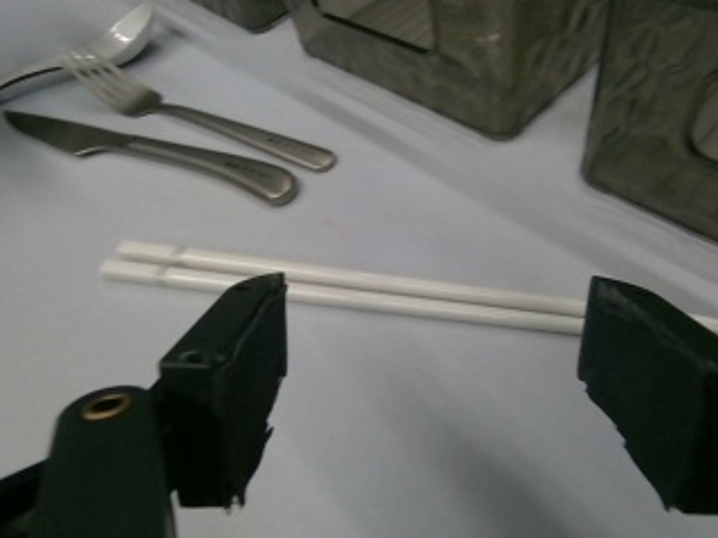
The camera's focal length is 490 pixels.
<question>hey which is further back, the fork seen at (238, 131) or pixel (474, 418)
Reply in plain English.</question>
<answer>That would be the fork seen at (238, 131).</answer>
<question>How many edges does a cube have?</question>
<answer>A cube has 12 edges.</answer>
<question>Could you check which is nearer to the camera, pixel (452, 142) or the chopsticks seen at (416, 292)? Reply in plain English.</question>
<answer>The chopsticks seen at (416, 292) is the nearer one.</answer>
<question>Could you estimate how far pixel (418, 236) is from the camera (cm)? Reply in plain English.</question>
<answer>About 18.6 cm from the camera.</answer>
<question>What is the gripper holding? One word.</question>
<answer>Nothing</answer>
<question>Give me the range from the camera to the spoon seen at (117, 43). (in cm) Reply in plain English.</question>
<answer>32.0 cm, roughly.</answer>
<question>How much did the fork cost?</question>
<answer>I can't tell the fork's price from a photo.</answer>
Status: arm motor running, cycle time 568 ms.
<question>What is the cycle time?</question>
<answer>568 ms</answer>
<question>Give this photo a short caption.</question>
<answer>Tableware on a pale surface</answer>
